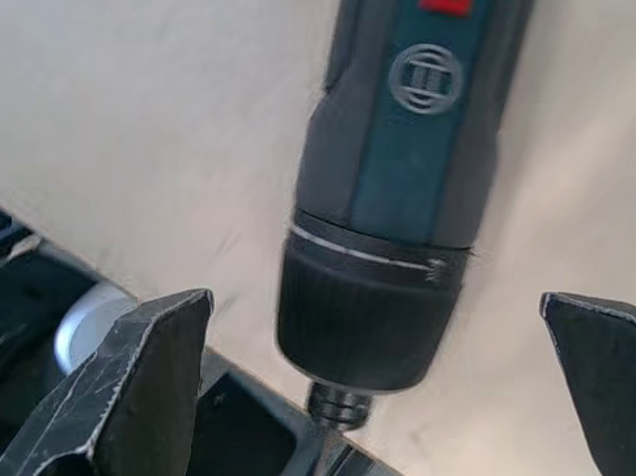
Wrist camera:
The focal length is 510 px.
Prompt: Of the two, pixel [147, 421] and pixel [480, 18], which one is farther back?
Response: Pixel [480, 18]

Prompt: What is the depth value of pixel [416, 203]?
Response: 113 millimetres

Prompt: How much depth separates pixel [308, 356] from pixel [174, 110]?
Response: 25 millimetres

